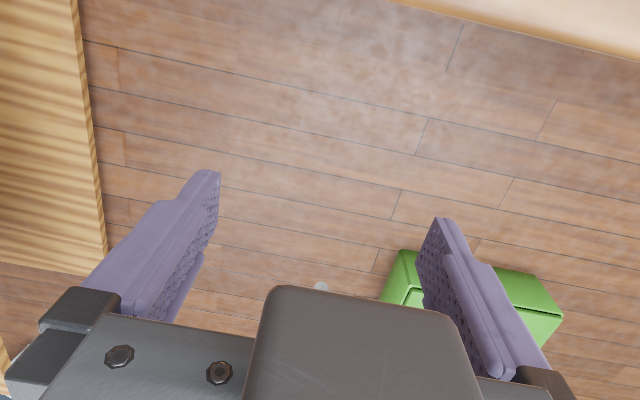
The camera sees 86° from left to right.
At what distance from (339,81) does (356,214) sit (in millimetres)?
471

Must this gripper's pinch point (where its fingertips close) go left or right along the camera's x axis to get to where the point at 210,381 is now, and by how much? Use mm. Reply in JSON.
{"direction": "left", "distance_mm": 21}

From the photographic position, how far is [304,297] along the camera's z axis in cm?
5.3

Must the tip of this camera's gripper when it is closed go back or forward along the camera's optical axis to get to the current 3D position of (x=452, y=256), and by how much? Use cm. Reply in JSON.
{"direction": "back", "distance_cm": 2.8}

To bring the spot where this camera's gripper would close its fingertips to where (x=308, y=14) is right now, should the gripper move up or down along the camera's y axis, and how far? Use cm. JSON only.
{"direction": "up", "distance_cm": 51.6}

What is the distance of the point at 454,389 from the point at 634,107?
1.38 m

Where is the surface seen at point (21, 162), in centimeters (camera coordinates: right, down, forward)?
(-98.3, -12.3, 113.9)

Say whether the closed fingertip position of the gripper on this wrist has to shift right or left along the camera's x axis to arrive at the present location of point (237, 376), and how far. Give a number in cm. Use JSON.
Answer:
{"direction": "left", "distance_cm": 1.7}

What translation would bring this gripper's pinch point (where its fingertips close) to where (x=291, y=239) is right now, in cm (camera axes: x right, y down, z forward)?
(-11.1, 14.2, 116.6)

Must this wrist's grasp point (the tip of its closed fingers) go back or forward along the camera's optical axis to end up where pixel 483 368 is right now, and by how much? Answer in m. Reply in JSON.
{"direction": "back", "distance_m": 0.059}

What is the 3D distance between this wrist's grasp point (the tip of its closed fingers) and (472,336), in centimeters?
7.6

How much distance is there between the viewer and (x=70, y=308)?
7.6 centimetres

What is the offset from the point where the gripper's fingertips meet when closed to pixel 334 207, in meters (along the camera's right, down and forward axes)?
(0.050, 0.018, 1.088)

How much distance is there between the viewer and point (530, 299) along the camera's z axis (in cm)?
121.4

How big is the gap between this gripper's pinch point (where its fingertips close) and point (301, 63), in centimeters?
94.5

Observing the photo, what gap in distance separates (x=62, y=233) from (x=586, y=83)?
1.81 metres

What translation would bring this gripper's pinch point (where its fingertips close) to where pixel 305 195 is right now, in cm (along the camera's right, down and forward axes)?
(-5.3, -2.5, 106.8)

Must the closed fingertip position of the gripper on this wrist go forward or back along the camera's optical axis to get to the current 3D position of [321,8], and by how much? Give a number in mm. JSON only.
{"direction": "forward", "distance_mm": 779}

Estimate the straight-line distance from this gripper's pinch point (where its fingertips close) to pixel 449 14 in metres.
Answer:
0.20

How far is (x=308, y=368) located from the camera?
4.3 cm
